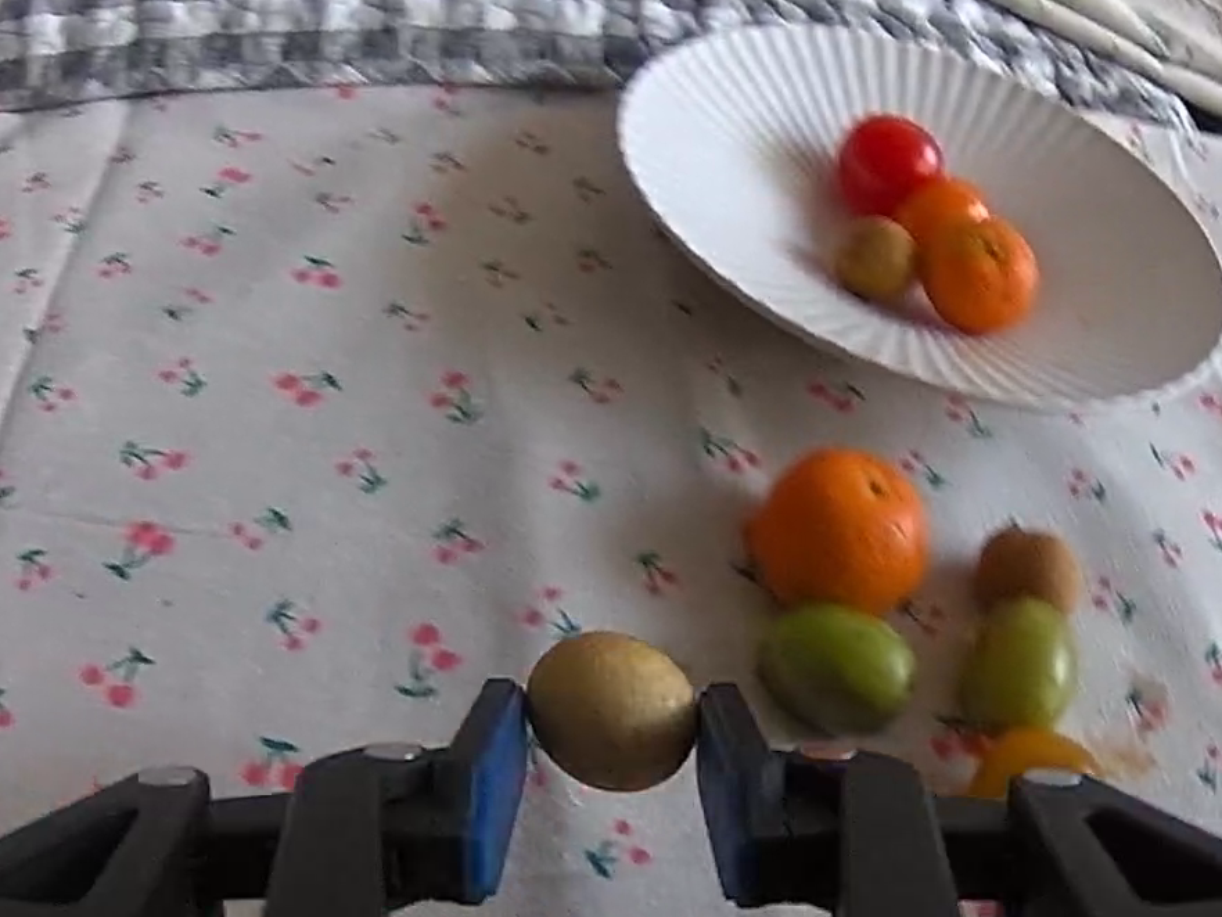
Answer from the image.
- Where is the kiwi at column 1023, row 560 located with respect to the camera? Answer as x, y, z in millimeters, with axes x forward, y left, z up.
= (248, -105, -25)
